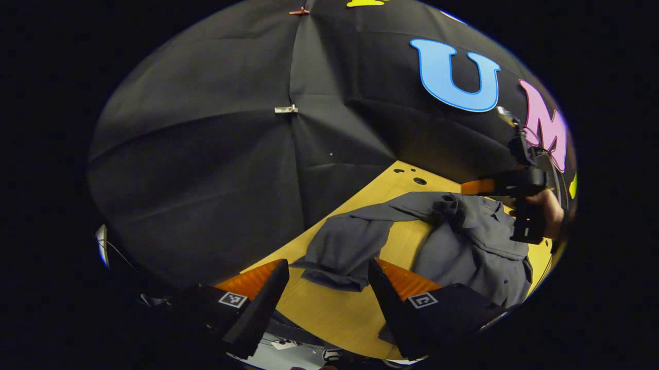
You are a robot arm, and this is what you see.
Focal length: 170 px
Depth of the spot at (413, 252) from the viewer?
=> 28.8cm
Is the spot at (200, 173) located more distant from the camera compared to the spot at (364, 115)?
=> nope
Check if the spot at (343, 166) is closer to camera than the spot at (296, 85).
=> nope
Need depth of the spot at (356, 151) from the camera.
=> 72.1cm
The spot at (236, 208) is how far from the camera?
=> 56.8cm
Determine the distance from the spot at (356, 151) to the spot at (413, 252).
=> 55.3cm
